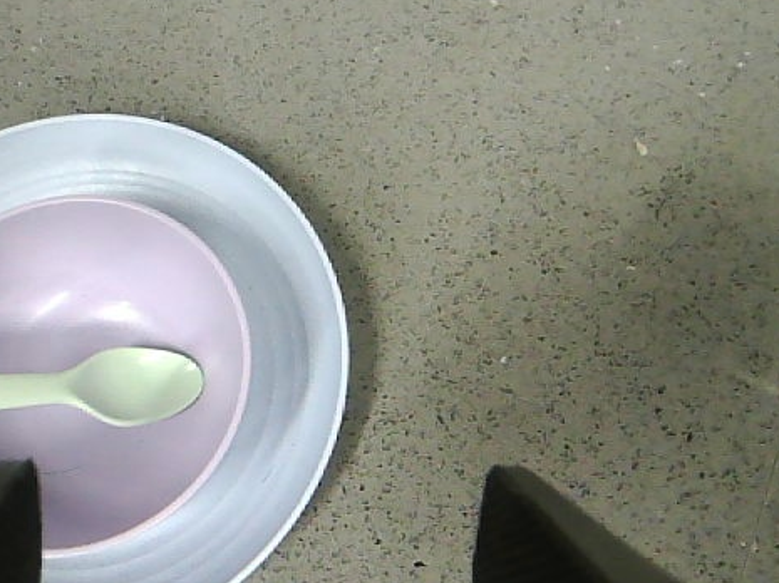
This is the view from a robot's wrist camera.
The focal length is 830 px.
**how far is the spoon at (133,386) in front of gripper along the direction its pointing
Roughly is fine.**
Around 0.20m.

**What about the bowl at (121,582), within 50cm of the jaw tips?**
Yes.

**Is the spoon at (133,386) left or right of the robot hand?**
Left.

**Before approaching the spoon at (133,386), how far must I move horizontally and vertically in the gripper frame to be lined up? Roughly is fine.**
Left 0.05m and down 0.08m.

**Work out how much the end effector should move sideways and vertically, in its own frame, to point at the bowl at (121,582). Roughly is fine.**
Left 0.05m and down 0.14m.

